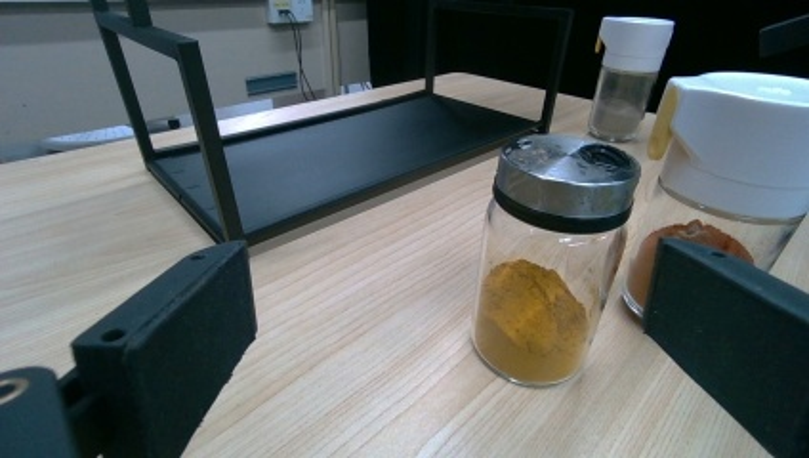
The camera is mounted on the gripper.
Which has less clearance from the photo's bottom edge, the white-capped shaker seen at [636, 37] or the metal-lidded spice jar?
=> the metal-lidded spice jar
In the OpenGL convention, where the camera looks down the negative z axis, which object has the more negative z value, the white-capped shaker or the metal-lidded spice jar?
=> the white-capped shaker
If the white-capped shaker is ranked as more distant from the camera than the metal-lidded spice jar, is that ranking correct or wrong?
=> correct
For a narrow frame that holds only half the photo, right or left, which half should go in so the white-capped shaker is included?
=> right
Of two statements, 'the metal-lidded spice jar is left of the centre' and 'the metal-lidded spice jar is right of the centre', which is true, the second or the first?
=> the second
